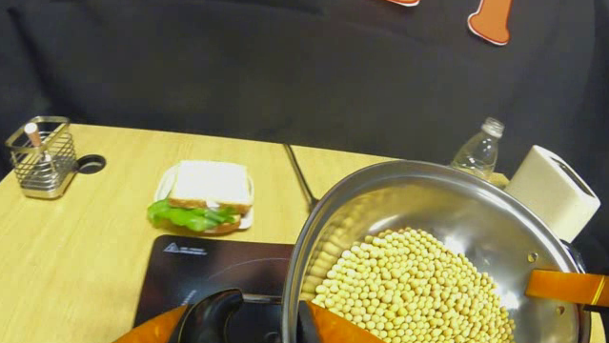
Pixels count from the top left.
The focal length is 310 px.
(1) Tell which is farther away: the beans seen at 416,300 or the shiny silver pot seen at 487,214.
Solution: The shiny silver pot.
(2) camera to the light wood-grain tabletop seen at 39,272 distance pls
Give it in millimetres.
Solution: Depth: 197 millimetres.
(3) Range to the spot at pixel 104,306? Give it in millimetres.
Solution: Close to 200 millimetres.
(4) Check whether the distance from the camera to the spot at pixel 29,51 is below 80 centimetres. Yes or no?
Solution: Yes.
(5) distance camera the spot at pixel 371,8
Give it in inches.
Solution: Looks like 17.9 inches.
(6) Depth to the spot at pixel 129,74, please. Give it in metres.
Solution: 0.444 metres from the camera.
